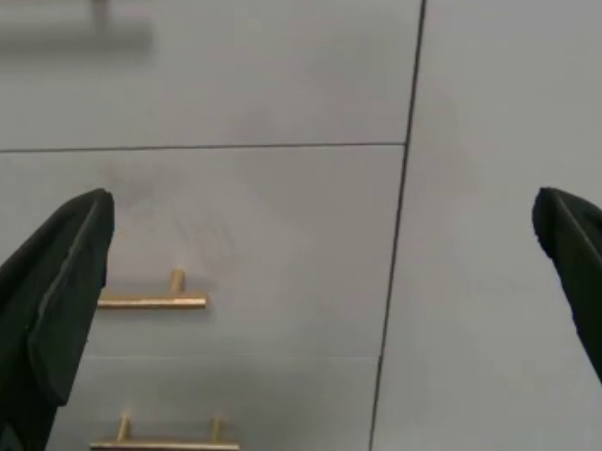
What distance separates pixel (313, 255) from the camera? 35 centimeters
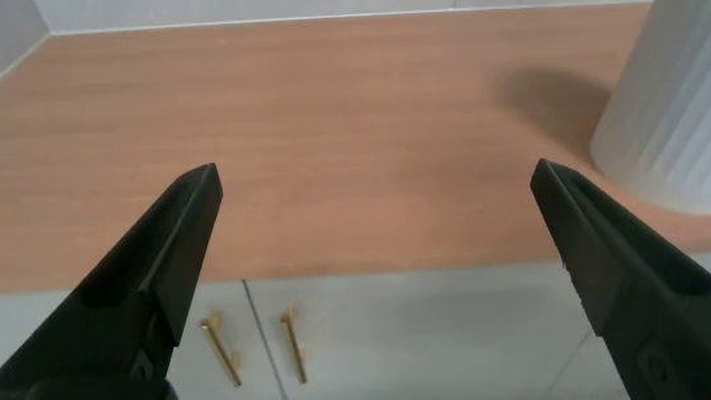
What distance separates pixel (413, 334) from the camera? 49 centimeters
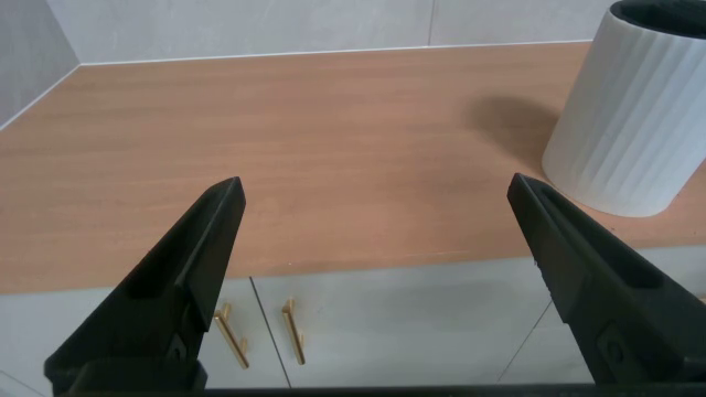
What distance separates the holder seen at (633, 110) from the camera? 34 centimeters
